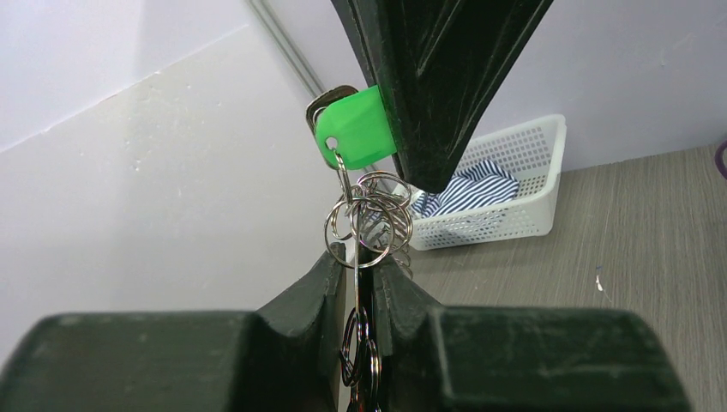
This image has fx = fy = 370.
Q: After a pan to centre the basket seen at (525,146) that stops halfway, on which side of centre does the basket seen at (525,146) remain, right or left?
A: Right
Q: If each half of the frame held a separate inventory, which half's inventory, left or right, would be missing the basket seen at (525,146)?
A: Left
